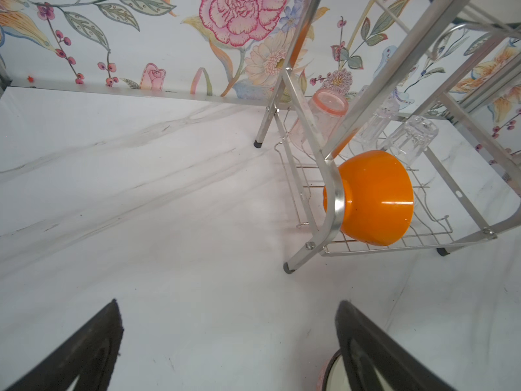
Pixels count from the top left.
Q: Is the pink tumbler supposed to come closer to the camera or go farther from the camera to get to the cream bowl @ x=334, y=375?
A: closer
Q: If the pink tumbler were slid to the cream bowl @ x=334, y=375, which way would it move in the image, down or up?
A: down
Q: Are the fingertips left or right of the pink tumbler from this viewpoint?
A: left
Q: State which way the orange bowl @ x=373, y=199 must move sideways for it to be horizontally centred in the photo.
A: left
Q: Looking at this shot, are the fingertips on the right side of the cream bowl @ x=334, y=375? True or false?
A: False
